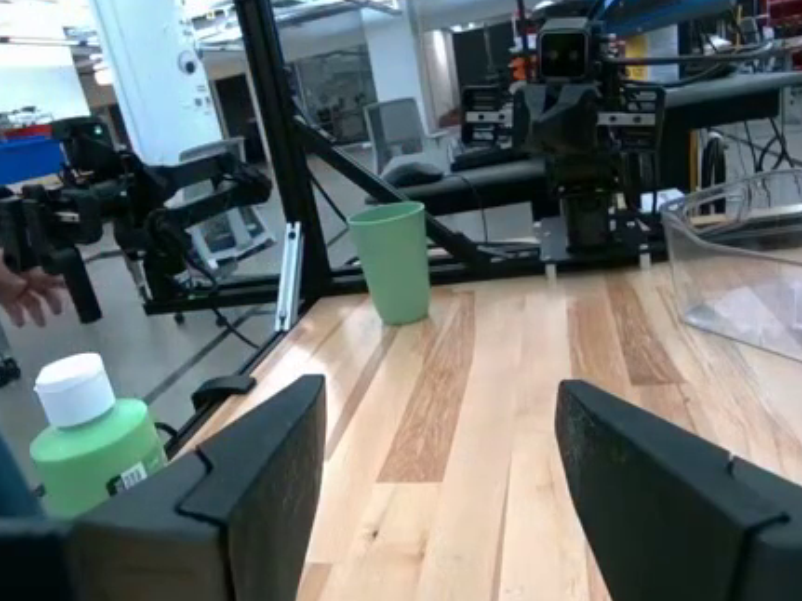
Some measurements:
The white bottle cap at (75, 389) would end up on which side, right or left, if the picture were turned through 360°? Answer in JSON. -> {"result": "left"}
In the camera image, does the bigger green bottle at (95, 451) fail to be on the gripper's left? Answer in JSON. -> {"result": "no"}
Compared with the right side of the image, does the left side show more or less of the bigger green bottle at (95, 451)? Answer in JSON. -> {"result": "more"}
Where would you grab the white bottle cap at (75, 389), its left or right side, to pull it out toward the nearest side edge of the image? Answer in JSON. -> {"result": "left"}
